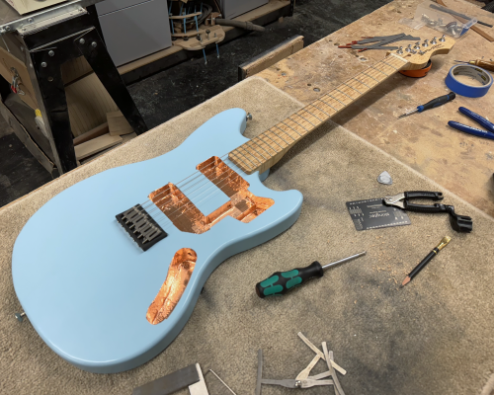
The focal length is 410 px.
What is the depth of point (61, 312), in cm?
54.8
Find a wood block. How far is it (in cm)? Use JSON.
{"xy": [271, 57], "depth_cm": 102.0}
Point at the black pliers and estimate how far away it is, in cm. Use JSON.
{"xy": [433, 208], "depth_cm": 70.6}
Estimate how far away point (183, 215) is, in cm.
65.3
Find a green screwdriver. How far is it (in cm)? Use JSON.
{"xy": [295, 277], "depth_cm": 62.0}
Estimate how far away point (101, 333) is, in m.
0.54
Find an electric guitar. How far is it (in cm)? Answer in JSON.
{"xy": [163, 230], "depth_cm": 62.9}
